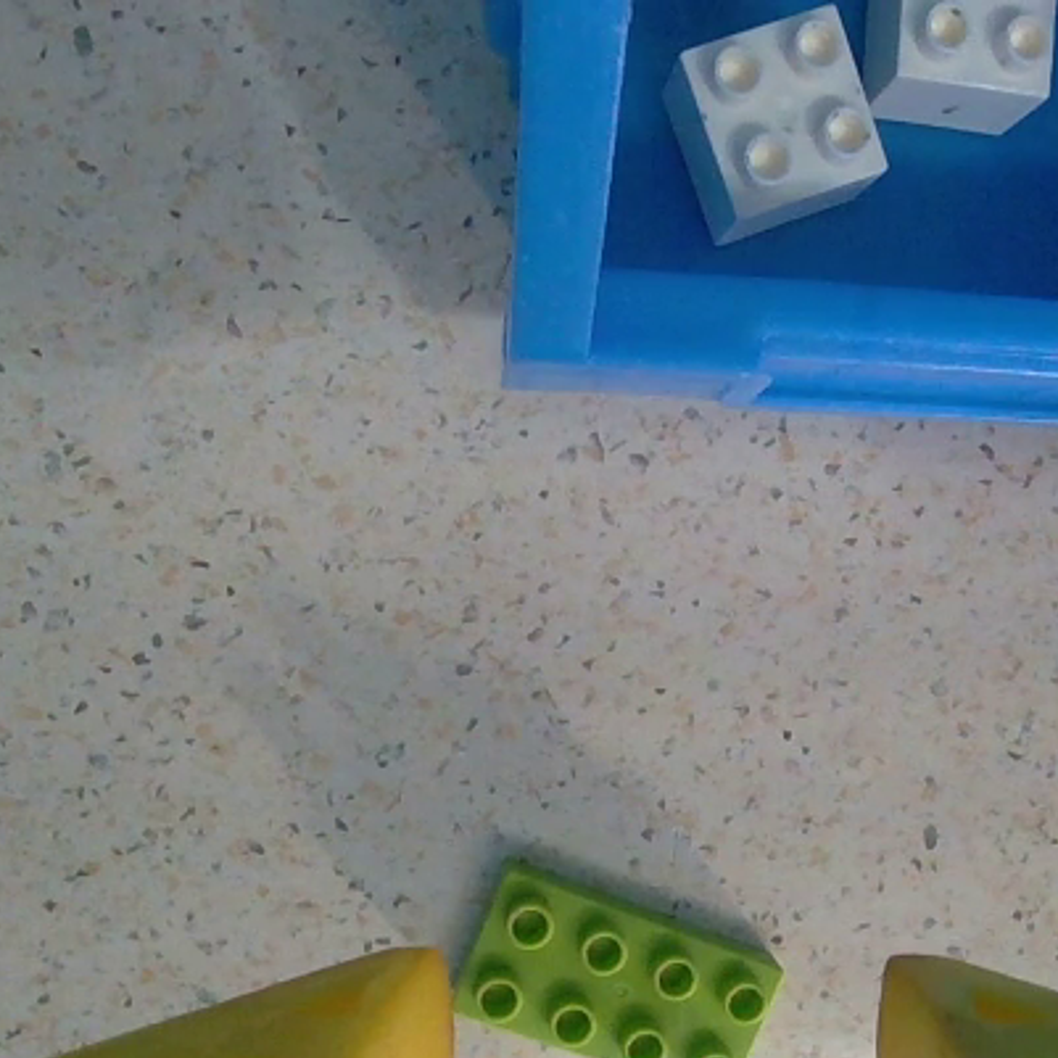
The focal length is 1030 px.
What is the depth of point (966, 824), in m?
0.232
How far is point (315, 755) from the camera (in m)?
0.207
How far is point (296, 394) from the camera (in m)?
0.201
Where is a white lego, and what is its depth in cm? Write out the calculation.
Location: (769, 112)
Endpoints: (685, 154), (863, 95)
Span in pixels = √((863 − 685)² + (154 − 95)²) = 188 px
Actual span ≈ 3.5 cm
Distance = focal length × actual span ÷ span in pixels = 1030 × 3.5 ÷ 188 = 19.2 cm
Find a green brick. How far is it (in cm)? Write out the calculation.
Location: (587, 974)
Endpoints: (482, 934), (753, 1037)
Span in pixels = √((753 − 482)² + (1037 − 934)²) = 290 px
Actual span ≈ 6.1 cm
Distance = focal length × actual span ÷ span in pixels = 1030 × 6.1 ÷ 290 = 21.7 cm
